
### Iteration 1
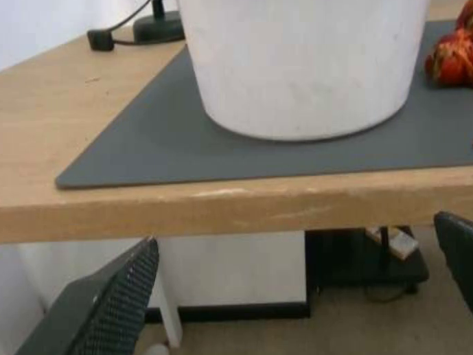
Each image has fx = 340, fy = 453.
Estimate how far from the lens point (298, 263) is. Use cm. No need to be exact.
About 105 centimeters.

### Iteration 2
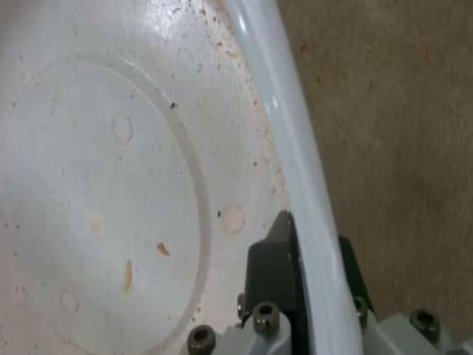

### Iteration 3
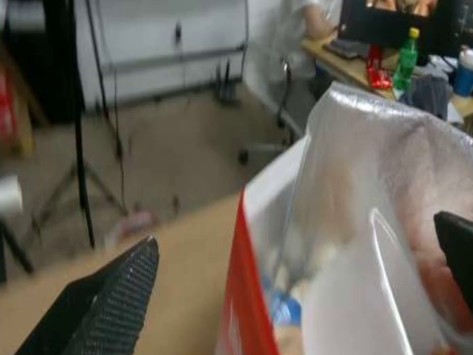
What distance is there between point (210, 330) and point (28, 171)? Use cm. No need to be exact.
About 170 centimeters.
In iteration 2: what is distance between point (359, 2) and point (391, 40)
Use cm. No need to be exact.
About 8 centimeters.
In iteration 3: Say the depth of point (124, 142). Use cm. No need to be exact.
About 211 centimeters.
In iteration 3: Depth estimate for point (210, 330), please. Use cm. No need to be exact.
About 51 centimeters.
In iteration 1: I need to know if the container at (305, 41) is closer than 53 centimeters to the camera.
Yes.
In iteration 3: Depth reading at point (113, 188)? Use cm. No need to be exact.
About 186 centimeters.
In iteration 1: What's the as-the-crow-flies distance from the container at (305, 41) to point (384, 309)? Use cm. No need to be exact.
About 104 centimeters.
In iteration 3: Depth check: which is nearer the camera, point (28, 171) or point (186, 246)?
Point (186, 246).
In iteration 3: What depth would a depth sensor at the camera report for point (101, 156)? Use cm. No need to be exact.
About 203 centimeters.
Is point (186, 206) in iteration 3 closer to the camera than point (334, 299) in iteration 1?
No.
